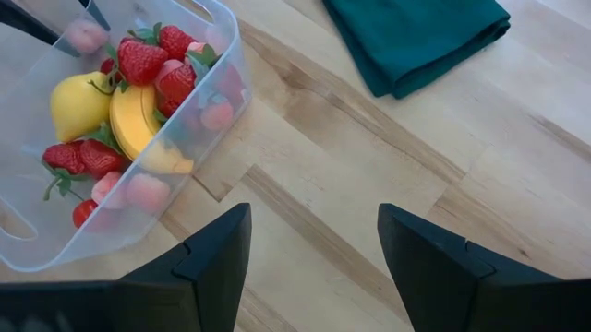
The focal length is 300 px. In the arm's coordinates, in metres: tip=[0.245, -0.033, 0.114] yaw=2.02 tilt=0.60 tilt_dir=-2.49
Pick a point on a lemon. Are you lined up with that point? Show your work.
Lemon: pixel (79, 104)
Spot straight below the gripper: (330, 227)
Gap right in the image ≈ -0.192 m
Gap up in the image ≈ 0.092 m
Image right, in the arm's axes = (cos(yaw), sin(yaw)) = (cos(2.02), sin(2.02)) = (-0.434, 0.901)
Image up, in the arm's axes = (-sin(yaw), cos(yaw)) = (-0.901, -0.434)
Move = gap right × image right + gap up × image up = -0.192 × (-0.434, 0.901) + 0.092 × (-0.901, -0.434) = (0.000, -0.213) m
Target = tip + move = (0.245, -0.033) + (0.000, -0.213) = (0.245, -0.246) m
Length of the move = √(0.000² + (-0.213)²) = 0.213 m
Lined up (within 0.02 m)? 0.213 ≥ 0.02, so no
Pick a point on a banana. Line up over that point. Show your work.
Banana: pixel (138, 120)
Spot straight below the gripper: (330, 227)
Gap right in the image ≈ -0.144 m
Gap up in the image ≈ 0.078 m
Image right, in the arm's axes = (cos(yaw), sin(yaw)) = (cos(2.02), sin(2.02)) = (-0.434, 0.901)
Image up, in the arm's axes = (-sin(yaw), cos(yaw)) = (-0.901, -0.434)
Move = gap right × image right + gap up × image up = -0.144 × (-0.434, 0.901) + 0.078 × (-0.901, -0.434) = (-0.008, -0.164) m
Target = tip + move = (0.245, -0.033) + (-0.008, -0.164) = (0.237, -0.197) m
Length of the move = √((-0.008)² + (-0.164)²) = 0.164 m
Lined up already (within 0.02 m)? 0.164 ≥ 0.02, so no
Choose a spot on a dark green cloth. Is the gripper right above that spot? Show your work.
Dark green cloth: pixel (416, 37)
Spot straight below the gripper: (330, 227)
Gap right in the image ≈ 0.074 m
Gap up in the image ≈ 0.154 m
Image right, in the arm's axes = (cos(yaw), sin(yaw)) = (cos(2.02), sin(2.02)) = (-0.434, 0.901)
Image up, in the arm's axes = (-sin(yaw), cos(yaw)) = (-0.901, -0.434)
Move = gap right × image right + gap up × image up = 0.074 × (-0.434, 0.901) + 0.154 × (-0.901, -0.434) = (-0.171, 0.000) m
Target = tip + move = (0.245, -0.033) + (-0.171, 0.000) = (0.074, -0.033) m
Length of the move = √((-0.171)² + 0.000²) = 0.171 m
Lined up (within 0.02 m)? 0.171 ≥ 0.02, so no
